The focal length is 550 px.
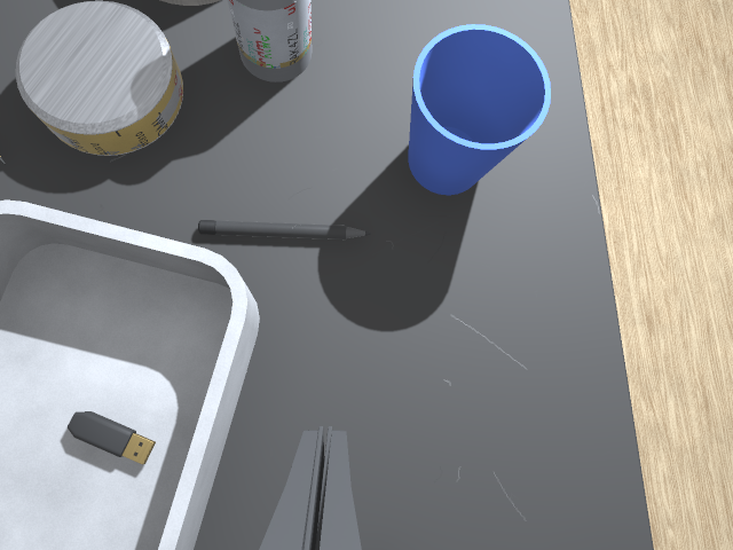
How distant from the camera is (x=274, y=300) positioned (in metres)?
0.320

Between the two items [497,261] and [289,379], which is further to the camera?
[497,261]

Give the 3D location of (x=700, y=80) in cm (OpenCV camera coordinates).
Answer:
(68.2, -39.6, 112.6)

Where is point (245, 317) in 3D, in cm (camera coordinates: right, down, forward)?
(-5.8, 2.1, 26.4)

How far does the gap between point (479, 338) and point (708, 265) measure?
913mm

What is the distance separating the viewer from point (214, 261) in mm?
269

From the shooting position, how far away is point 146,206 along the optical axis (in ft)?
1.072

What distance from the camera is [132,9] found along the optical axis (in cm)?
31.8

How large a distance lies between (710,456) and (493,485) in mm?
852

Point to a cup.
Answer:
(473, 104)

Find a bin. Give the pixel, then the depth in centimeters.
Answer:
(120, 364), 30.2 centimeters

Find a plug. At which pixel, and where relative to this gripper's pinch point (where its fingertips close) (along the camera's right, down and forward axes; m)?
[110,437], offset (-0.122, 0.043, 0.155)

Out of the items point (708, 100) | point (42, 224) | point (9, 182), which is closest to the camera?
point (42, 224)

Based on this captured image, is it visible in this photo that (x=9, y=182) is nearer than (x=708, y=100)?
Yes

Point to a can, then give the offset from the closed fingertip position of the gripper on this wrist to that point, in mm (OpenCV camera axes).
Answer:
(100, 77), offset (-138, -150, 177)

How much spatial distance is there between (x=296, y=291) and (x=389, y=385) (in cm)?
7.6

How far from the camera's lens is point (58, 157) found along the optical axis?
0.330 m

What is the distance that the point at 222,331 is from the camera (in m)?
0.310

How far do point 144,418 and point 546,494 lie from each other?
0.224 meters

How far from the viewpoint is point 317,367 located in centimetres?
31.3

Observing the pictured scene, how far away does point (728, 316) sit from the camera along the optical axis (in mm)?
1011
